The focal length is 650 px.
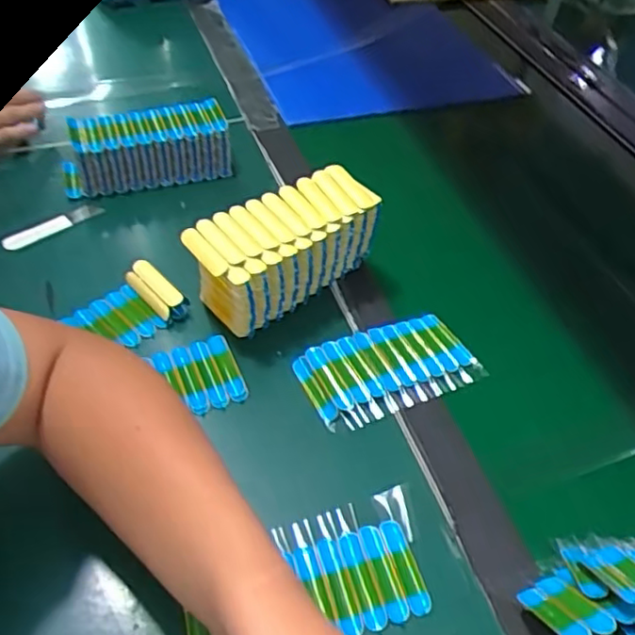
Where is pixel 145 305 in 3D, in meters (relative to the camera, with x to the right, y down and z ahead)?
(-0.151, -0.010, 0.567)

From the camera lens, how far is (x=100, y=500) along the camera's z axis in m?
0.360

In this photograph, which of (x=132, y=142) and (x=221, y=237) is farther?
(x=132, y=142)

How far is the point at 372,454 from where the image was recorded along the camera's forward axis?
1.561ft

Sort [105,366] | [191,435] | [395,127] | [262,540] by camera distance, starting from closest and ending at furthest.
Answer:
[262,540]
[191,435]
[105,366]
[395,127]

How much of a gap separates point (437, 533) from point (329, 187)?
0.963 feet

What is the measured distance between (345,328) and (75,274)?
9.79 inches

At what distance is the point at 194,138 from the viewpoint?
2.133ft

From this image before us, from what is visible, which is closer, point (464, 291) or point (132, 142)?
point (132, 142)

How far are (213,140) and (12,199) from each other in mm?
212

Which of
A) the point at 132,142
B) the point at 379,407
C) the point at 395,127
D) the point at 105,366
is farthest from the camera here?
the point at 395,127

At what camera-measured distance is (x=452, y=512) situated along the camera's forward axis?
0.457m

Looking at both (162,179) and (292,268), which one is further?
(162,179)

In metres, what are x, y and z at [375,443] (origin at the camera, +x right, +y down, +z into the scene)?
(0.043, 0.094, 0.483)

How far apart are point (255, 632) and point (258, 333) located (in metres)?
0.317

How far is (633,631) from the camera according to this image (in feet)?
1.175

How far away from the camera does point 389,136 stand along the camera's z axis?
2.762ft

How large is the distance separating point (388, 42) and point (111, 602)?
0.747 meters

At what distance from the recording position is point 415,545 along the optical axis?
0.437 meters

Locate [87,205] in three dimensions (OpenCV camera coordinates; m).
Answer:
(-0.231, -0.112, 0.649)

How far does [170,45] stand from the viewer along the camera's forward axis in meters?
0.950

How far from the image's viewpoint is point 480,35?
3.674 ft

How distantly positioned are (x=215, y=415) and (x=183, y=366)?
5.3cm
